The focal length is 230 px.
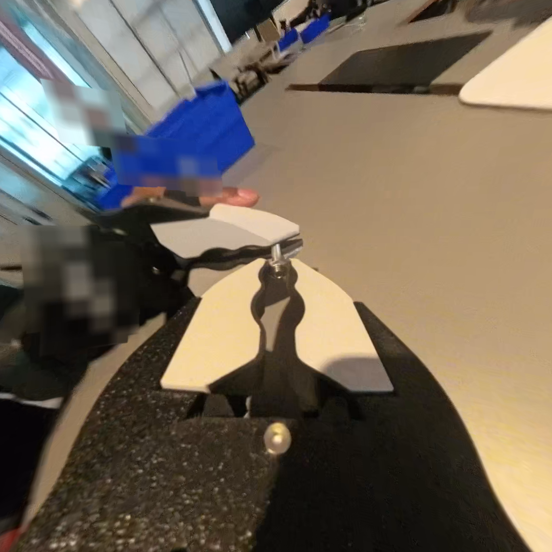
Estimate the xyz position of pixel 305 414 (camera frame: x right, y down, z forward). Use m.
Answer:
(0.019, 0.087, 0.145)

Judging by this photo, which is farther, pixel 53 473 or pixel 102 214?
pixel 53 473

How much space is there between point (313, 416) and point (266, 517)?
0.12 meters

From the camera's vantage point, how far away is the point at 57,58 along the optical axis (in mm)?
3673

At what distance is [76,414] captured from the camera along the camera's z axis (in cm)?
26.0

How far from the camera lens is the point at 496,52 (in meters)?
0.25

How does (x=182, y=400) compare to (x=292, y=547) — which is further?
(x=182, y=400)

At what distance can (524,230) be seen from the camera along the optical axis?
0.14m

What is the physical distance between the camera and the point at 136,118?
4.65 m

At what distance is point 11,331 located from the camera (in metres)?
0.11

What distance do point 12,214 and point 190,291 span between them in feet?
11.32

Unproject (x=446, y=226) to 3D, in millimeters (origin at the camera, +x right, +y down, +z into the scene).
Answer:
(124, -36, 168)

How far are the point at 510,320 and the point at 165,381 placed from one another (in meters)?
0.16

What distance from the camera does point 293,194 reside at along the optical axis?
0.29 metres

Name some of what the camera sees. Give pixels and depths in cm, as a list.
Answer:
- small silver metal nut (277, 266): 13.2 cm
- beige tabletop (403, 209): 19.4 cm
- blue plastic bin (206, 125): 37.5 cm

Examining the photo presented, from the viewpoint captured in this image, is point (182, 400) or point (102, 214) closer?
point (182, 400)

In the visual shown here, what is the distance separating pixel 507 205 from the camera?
15.5 centimetres

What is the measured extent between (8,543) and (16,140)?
5.75 metres
